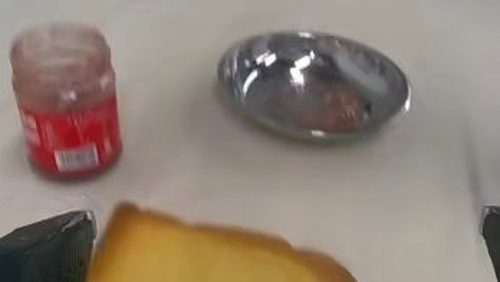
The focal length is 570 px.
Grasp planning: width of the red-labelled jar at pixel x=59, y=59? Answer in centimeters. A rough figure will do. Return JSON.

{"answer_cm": 6}

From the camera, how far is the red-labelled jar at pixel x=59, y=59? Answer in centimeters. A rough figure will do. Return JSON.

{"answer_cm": 32}

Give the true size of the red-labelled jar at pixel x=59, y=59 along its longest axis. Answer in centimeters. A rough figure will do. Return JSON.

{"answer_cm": 9}

